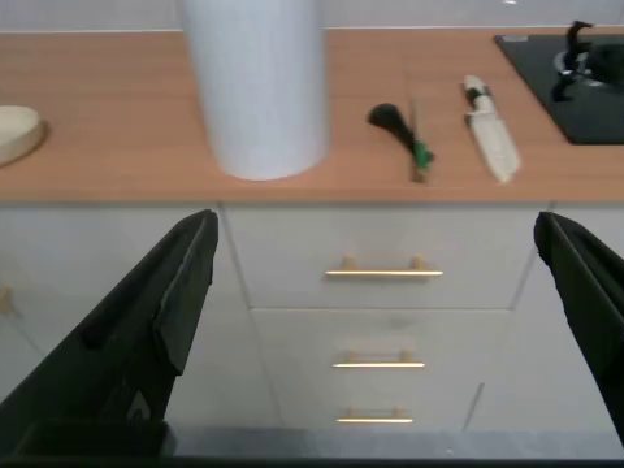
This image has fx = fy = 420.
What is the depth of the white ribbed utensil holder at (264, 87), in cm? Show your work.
Physical size: about 12.9 cm
Edge pixels: (198, 92), (327, 83)
Apparent size = sqrt((327 - 198)^2 + (92 - 83)^2) = 129 px
Distance = focal length * physical size / apparent size = 420 * 12.9 / 129 = 42.0 cm
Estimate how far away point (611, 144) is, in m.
0.512
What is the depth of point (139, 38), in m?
0.828
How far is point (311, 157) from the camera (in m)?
0.467
